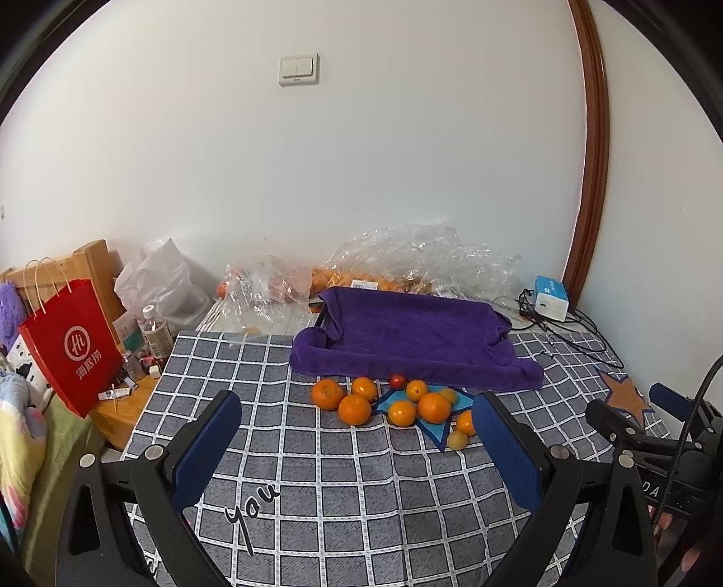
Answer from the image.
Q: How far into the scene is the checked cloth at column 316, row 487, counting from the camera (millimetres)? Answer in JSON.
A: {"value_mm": 239}
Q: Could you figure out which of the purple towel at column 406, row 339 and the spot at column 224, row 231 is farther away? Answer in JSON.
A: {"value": "spot at column 224, row 231"}
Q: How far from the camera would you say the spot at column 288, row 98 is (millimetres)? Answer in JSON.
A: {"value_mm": 464}
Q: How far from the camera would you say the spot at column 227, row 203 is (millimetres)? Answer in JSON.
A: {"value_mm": 583}
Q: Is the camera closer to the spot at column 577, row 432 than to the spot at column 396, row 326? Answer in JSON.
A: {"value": true}
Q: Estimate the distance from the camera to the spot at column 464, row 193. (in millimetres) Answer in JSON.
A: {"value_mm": 582}
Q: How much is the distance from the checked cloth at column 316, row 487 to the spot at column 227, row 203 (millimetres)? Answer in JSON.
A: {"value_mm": 622}
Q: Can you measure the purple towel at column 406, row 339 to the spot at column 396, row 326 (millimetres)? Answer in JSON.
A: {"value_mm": 39}
